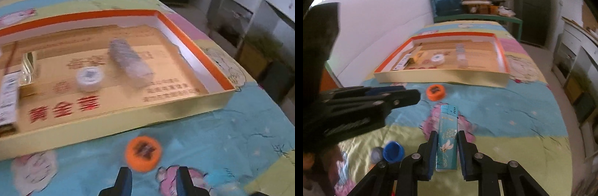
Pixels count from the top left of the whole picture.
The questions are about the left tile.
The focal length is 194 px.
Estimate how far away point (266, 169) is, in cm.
19.0
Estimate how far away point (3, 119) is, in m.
0.148
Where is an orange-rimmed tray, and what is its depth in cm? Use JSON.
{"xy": [95, 132], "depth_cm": 16.4}
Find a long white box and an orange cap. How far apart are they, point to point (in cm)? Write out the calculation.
Long white box: pixel (8, 104), depth ≈ 15.8 cm
Orange cap: pixel (143, 151), depth ≈ 16.2 cm
Offset across the image ≈ 14.9 cm
Depth offset = 16.2 - 15.8 = 0.4 cm
Total distance = sqrt(offset across the image^2 + depth offset^2) = sqrt(14.9^2 + 0.4^2) = 14.9 cm
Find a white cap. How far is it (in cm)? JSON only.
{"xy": [89, 79], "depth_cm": 19.9}
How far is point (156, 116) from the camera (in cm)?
18.6
